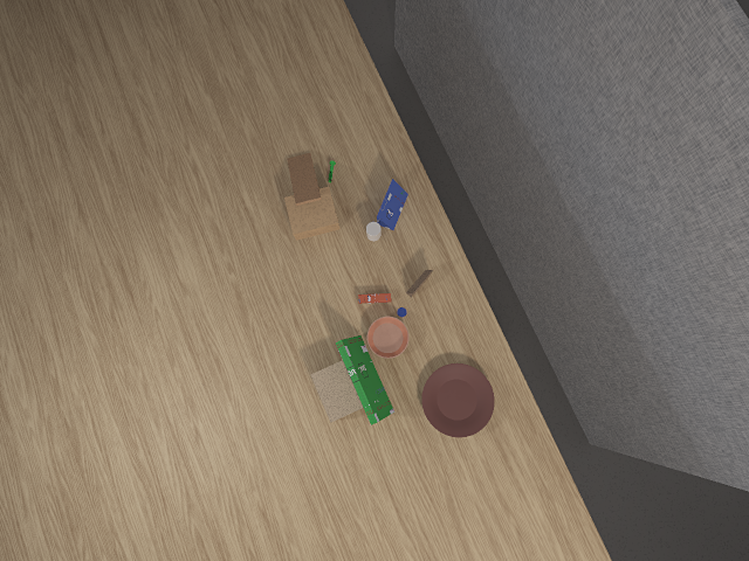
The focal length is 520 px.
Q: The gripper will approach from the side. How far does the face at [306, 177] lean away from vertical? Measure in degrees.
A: ~66°.
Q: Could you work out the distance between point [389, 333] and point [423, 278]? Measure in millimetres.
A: ~135 mm.
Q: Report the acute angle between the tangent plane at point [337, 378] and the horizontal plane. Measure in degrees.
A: ~0°.
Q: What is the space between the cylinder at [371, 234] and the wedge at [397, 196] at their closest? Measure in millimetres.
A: ~8 mm.
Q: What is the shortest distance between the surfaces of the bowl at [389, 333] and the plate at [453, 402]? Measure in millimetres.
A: ~73 mm.
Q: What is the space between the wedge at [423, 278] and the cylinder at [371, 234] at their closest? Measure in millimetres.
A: ~122 mm.
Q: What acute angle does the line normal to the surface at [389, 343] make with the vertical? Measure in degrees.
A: ~0°.
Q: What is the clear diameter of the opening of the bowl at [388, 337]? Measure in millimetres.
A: ~82 mm.
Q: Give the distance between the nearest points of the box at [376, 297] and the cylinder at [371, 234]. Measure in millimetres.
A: ~120 mm.
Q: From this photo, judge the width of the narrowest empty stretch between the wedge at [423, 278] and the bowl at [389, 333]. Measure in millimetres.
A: ~57 mm.
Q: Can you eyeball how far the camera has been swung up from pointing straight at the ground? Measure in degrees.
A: ~11°.
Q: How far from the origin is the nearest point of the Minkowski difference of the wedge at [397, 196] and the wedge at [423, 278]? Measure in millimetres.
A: ~112 mm.
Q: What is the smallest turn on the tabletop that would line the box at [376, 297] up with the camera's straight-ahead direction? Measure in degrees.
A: ~87°.
